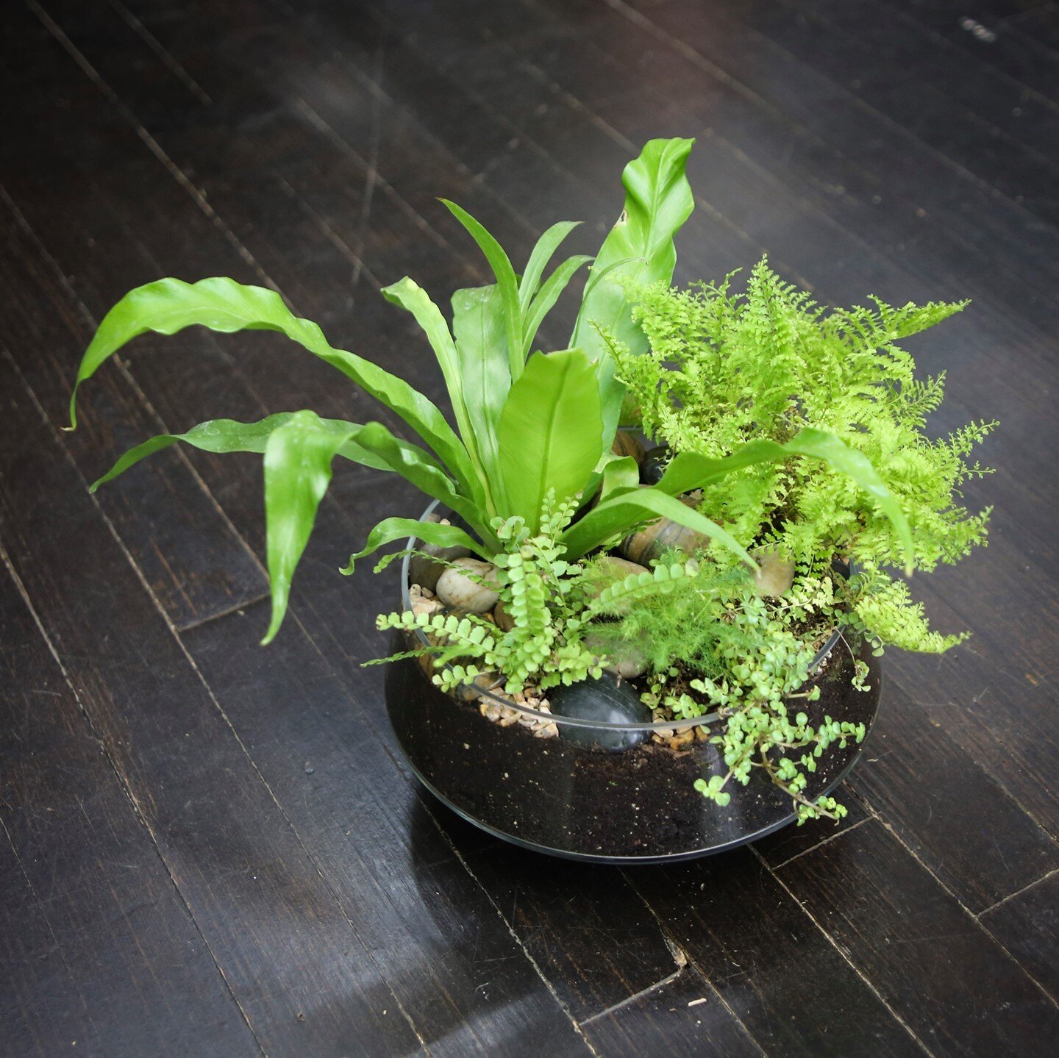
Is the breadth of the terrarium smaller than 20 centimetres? No
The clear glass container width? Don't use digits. Twenty-three centimetres
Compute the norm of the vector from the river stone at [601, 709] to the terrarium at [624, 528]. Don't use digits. Ten centimetres
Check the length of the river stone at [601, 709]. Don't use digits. Five centimetres
